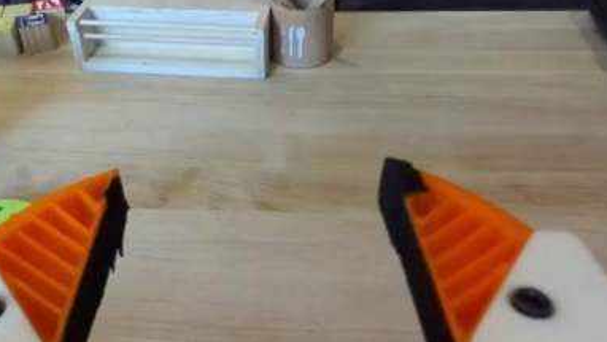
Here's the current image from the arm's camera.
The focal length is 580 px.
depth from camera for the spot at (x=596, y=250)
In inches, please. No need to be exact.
16in
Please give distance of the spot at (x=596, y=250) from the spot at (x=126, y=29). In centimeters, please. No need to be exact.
43cm
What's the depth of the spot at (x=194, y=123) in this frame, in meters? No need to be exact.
0.49m
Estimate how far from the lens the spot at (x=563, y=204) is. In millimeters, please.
437mm
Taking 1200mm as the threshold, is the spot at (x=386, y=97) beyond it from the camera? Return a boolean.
False
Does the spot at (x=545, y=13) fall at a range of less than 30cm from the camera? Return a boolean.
False
